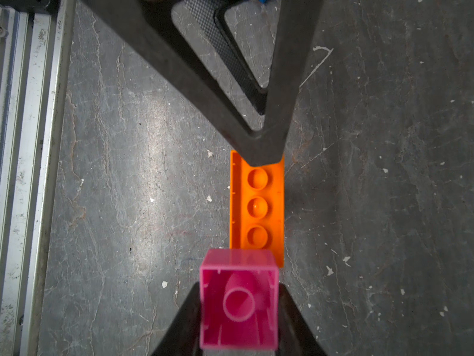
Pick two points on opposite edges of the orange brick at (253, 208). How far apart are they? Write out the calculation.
Actual size: about 3.2 cm
Edge pixels: (230, 208), (283, 209)
Size in pixels = sqrt((283 - 230)^2 + (209 - 208)^2) = 53 px
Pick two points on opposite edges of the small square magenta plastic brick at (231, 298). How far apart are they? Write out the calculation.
Actual size: about 3.1 cm
Edge pixels: (200, 298), (277, 300)
Size in pixels = sqrt((277 - 200)^2 + (300 - 298)^2) = 77 px
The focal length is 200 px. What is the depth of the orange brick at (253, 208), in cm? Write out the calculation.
Depth = focal length * actual size / size in pixels = 200 * 3.2 / 53 = 12.1 cm
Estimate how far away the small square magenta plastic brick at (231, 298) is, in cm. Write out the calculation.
Depth = focal length * actual size / size in pixels = 200 * 3.1 / 77 = 8.1 cm
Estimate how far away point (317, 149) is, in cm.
24.6
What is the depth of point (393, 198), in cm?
24.4
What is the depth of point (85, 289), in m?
0.25
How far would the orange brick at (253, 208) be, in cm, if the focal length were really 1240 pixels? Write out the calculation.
Depth = focal length * actual size / size in pixels = 1240 * 3.2 / 53 = 74.9 cm
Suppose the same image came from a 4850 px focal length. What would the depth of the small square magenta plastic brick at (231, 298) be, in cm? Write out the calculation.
Depth = focal length * actual size / size in pixels = 4850 * 3.1 / 77 = 195.3 cm
